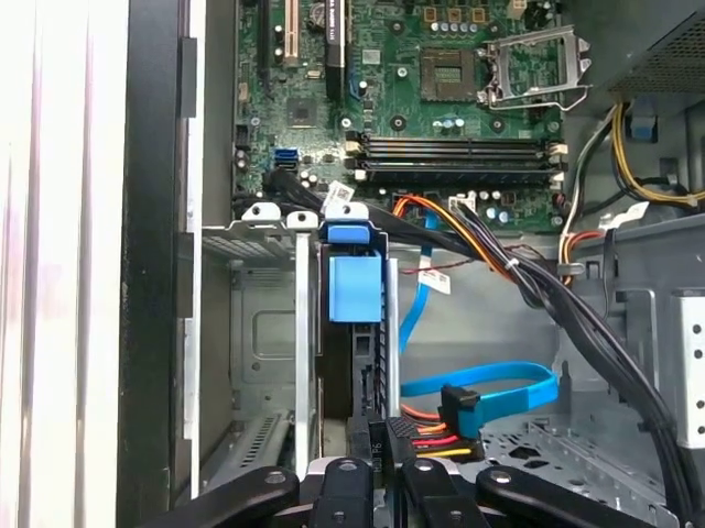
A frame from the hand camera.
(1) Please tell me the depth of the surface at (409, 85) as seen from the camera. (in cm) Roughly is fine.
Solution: 33 centimeters
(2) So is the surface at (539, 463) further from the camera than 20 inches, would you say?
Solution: no
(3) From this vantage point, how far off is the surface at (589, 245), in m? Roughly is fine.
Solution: 0.29 meters
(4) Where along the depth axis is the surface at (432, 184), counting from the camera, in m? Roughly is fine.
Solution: 0.31 meters
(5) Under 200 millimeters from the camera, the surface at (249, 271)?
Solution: no
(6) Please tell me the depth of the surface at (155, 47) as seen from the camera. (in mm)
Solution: 160 millimeters
